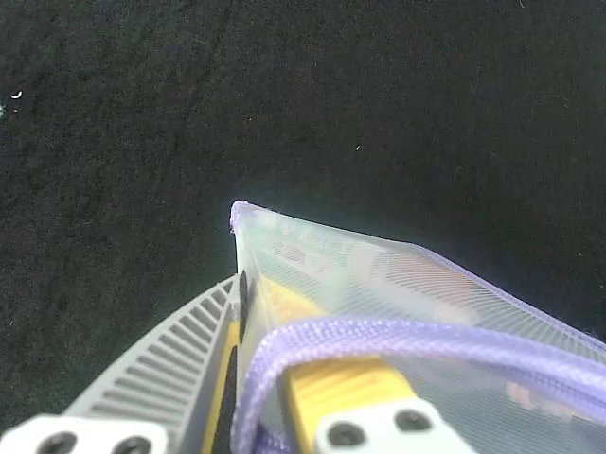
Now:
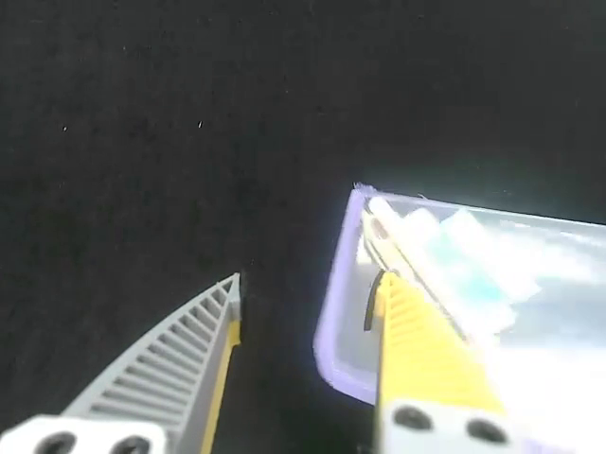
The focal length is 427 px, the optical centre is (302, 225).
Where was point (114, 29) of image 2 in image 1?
out of view
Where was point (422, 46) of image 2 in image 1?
out of view
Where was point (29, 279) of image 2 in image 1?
[199, 196]
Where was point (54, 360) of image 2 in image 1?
[203, 276]
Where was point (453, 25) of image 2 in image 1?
out of view
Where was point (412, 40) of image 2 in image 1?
out of view
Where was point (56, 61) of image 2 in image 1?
out of view
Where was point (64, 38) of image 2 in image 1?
out of view
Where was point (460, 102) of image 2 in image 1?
out of view
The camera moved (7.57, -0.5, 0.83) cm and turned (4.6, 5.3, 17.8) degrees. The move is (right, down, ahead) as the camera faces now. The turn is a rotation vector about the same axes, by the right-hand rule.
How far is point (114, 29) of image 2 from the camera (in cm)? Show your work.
Match in image 1: out of view, so can't triangulate
Estimated depth ≈ 31.3 cm
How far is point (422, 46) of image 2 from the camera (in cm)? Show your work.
Match in image 1: out of view, so can't triangulate
Estimated depth ≈ 34.2 cm
